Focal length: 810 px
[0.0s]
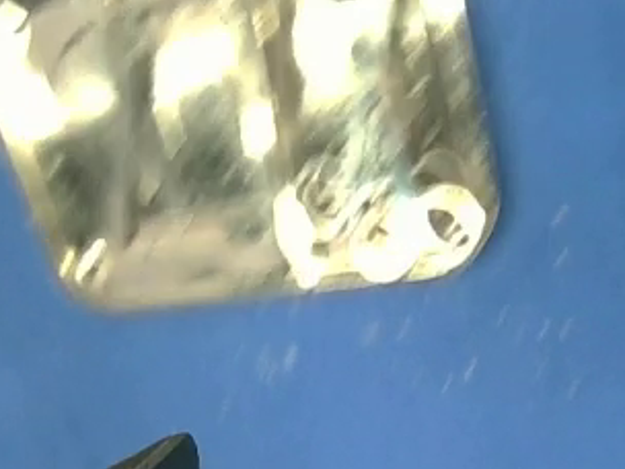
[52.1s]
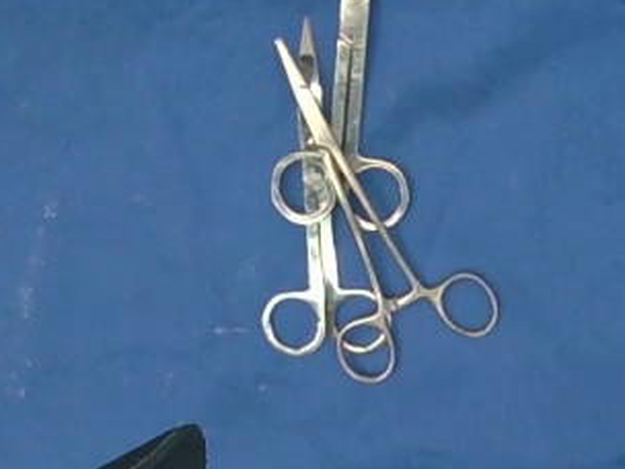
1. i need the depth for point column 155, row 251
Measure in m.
Roughly 0.357 meters from the viewpoint.
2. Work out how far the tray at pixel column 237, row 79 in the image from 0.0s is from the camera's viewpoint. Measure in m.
0.353 meters.
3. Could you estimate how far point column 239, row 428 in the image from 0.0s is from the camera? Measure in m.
0.421 meters or so.
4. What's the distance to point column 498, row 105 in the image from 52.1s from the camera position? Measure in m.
That's 0.321 meters.
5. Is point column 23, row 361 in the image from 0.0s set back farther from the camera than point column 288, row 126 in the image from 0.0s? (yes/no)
yes
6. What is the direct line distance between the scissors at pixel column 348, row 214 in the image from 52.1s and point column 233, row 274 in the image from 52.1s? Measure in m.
roughly 0.057 meters
